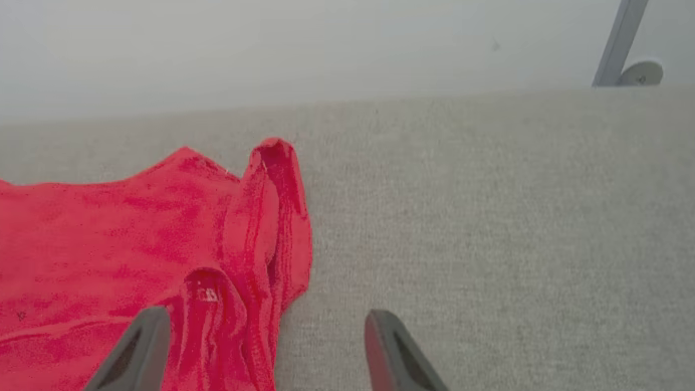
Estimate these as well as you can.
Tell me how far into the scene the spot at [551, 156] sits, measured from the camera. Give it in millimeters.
324
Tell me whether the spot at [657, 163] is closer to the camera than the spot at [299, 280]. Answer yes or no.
No.
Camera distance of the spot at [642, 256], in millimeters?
263
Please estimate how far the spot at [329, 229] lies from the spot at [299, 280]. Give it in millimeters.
42
